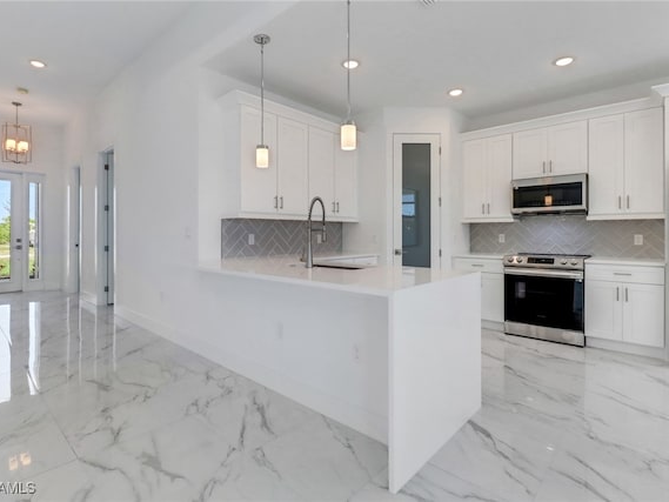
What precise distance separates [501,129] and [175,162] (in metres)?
3.66

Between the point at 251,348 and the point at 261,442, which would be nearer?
the point at 261,442

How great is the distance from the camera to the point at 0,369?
116 inches

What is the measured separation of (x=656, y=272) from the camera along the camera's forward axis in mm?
3404

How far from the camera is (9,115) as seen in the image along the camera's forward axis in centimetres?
637

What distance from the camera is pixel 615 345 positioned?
367 cm

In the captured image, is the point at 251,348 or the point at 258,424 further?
the point at 251,348

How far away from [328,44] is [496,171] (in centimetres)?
262

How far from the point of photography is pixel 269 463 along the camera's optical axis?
1.81 meters

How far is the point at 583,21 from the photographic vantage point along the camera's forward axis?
2780mm

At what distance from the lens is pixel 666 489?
1.67m

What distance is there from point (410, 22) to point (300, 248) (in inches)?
97.1

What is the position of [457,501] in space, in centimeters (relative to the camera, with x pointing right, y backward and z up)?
(51, -158, -104)

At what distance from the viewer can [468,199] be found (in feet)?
15.8

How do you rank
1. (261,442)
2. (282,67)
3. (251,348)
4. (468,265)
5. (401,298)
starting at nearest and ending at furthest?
1. (401,298)
2. (261,442)
3. (251,348)
4. (282,67)
5. (468,265)

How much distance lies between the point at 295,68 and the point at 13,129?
20.7 ft

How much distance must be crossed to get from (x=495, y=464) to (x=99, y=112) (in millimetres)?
6253

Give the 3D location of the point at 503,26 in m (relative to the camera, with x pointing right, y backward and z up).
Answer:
(1.27, -2.84, 1.68)

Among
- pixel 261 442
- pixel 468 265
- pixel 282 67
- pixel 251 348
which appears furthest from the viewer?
pixel 468 265

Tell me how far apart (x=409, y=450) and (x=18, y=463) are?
1845 mm

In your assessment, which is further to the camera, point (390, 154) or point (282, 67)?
point (390, 154)

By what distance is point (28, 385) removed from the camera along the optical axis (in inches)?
105

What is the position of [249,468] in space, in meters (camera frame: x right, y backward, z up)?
(-0.40, -1.78, -1.03)
